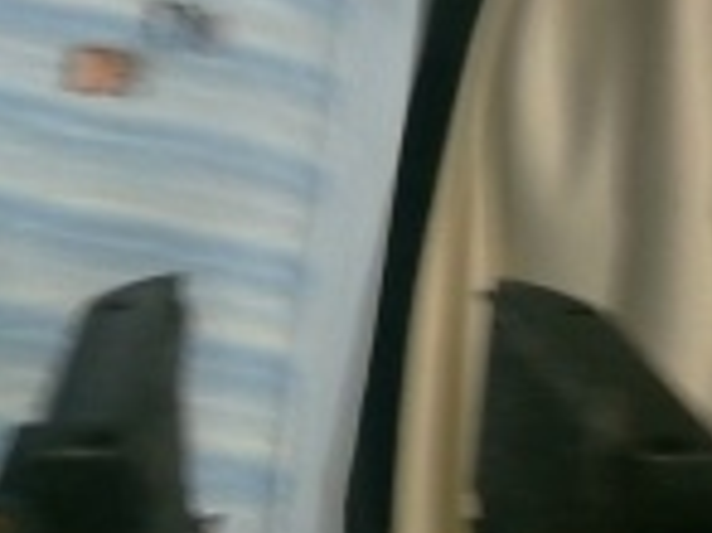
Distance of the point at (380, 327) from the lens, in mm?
192
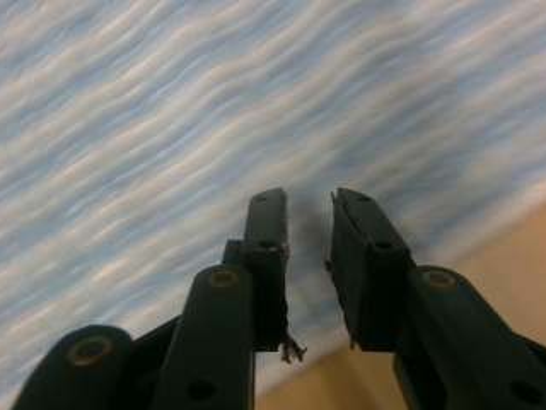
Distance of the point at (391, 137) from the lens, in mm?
127
